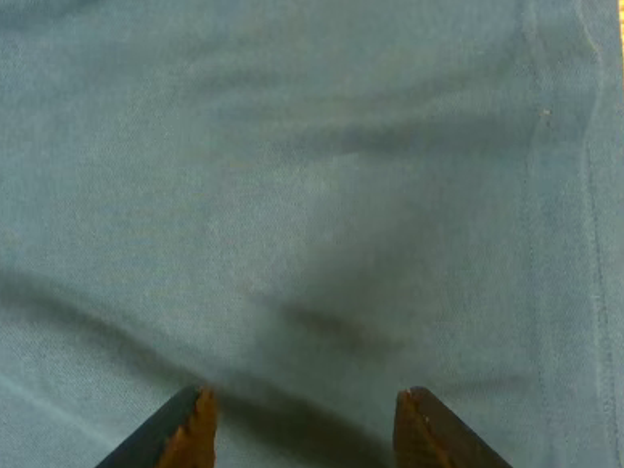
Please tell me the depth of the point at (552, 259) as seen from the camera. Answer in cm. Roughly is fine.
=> About 21 centimeters from the camera.
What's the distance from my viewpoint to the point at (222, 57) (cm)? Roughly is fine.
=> I'd estimate 21 centimeters.
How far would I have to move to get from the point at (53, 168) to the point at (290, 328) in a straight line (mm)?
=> They're about 116 millimeters apart.
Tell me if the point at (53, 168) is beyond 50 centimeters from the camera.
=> No.
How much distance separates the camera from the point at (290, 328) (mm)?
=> Somewhere near 208 millimeters.
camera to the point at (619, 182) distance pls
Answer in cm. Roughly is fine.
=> Maybe 21 centimeters.
